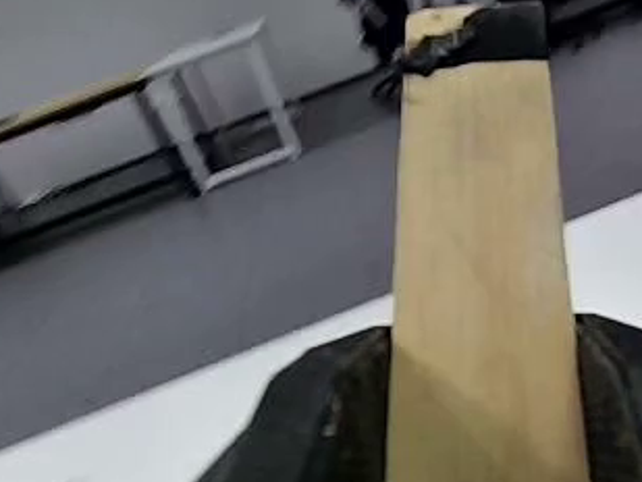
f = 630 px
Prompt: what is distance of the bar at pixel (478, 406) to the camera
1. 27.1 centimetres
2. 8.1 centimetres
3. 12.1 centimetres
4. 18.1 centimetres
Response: 2

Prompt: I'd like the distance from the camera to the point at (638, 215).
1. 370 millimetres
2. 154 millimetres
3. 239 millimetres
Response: 1

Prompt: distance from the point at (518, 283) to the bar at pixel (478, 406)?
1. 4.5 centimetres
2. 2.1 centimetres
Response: 2

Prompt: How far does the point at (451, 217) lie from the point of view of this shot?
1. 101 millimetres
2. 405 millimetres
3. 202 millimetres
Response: 1

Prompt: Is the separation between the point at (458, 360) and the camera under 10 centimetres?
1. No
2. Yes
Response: 2

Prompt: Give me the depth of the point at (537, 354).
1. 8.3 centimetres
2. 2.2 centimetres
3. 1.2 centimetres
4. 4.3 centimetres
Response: 1

